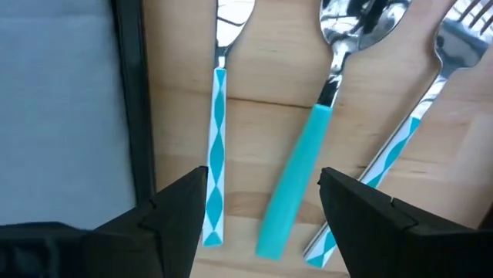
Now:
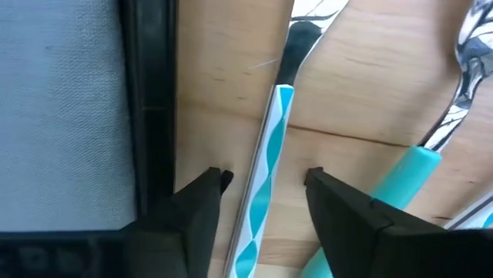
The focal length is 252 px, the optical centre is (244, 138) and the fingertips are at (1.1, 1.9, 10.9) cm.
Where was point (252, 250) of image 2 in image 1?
[217, 196]
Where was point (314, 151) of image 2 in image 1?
[252, 116]
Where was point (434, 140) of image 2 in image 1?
[325, 99]
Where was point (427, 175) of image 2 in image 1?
[325, 124]
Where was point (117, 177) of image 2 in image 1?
[117, 148]
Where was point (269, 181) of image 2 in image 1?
[219, 138]
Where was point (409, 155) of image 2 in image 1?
[313, 112]
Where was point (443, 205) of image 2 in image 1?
[359, 156]
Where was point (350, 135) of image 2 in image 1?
[273, 102]
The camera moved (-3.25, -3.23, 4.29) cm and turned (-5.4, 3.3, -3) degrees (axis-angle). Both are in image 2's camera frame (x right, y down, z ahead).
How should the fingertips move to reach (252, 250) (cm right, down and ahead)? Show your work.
Same point in image 1: (217, 196)
Lens distortion: small
With the camera's turn undone = (217, 196) rotated by (5.4, -3.3, 3) degrees = (200, 170)
Disparity in y = 170 - 250 = -80 px
Pixels from centre = 170 - 138 = 32 px
Depth = (focal length * move down - pixels from centre * move ahead) / disparity = (252 * (-3.23) - 32 * 4.29) / (-80) = (-813.96 - 137.28) / (-80) = -951.24 / (-80) = 11.9 cm
Right of the camera = (x - centre x) * depth / focal length = (252 - 244) * 11.9 / 252 = 0.4 cm
Down from the camera = (y - centre y) * depth / focal length = (250 - 138) * 11.9 / 252 = 5.3 cm
Offset = (right, down, depth) - fingertips = (0.4, 5.3, 11.9) - (1.1, 1.9, 10.9) = (-0.7, 3.4, 1.0) cm
If I closed now, would that point be between the fingertips? no
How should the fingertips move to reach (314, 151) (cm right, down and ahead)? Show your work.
Same point in image 1: (252, 116)
Lens distortion: small
With the camera's turn undone = (252, 116) rotated by (5.4, -3.3, 3) degrees = (239, 92)
Disparity in x = 239 - 314 = -75 px
Pixels from centre = 239 - 244 = -5 px
Depth = (focal length * move right - pixels from centre * move ahead) / disparity = (252 * (-3.25) - (-5) * 4.29) / (-75) = (-819 - (-21.45)) / (-75) = -797.55 / (-75) = 10.6 cm
Right of the camera = (x - centre x) * depth / focal length = (314 - 244) * 10.6 / 252 = 2.9 cm
Down from the camera = (y - centre y) * depth / focal length = (151 - 138) * 10.6 / 252 = 0.5 cm
Offset = (right, down, depth) - fingertips = (2.9, 0.5, 10.6) - (1.1, 1.9, 10.9) = (1.8, -1.4, -0.3) cm
If I closed now, would that point be between the fingertips? maybe
